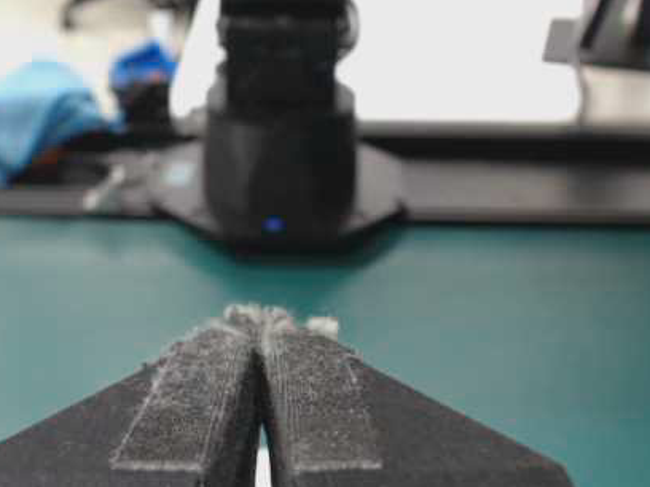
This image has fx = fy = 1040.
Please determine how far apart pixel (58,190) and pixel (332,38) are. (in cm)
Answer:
27.8 cm
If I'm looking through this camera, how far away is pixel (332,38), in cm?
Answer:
71.8 cm
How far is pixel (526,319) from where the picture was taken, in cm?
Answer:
70.9 cm
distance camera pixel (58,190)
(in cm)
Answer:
85.2 cm
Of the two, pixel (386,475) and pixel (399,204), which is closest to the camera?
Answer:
Pixel (386,475)
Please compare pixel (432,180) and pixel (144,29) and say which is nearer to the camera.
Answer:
Pixel (432,180)
